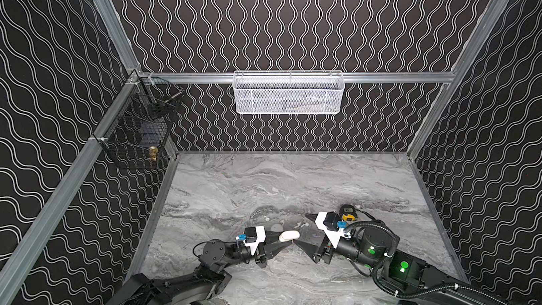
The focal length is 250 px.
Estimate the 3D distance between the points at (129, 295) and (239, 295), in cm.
43.3
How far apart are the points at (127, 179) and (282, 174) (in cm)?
61.5
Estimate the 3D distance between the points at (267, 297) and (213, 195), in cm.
47.1
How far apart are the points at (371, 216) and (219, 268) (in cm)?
64.3
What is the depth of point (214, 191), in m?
1.090
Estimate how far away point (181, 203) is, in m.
1.048
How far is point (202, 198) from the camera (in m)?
1.063
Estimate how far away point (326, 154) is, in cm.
122.4
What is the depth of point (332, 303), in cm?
80.8
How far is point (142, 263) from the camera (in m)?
0.910
